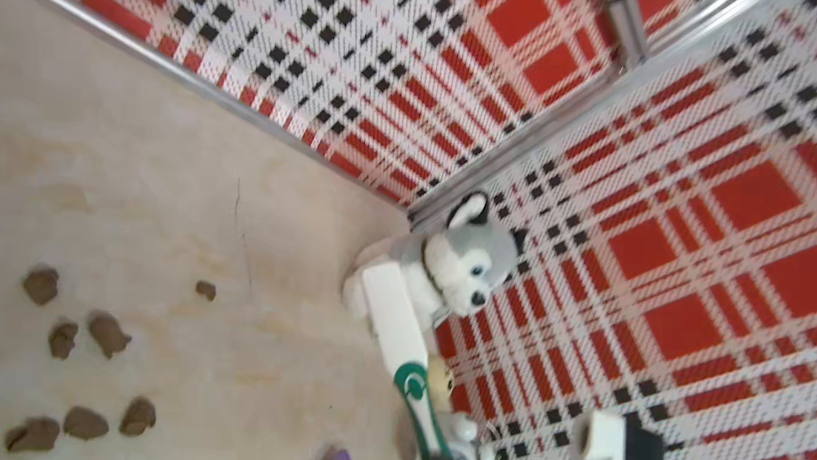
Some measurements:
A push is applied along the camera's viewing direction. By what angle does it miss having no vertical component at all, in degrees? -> 26
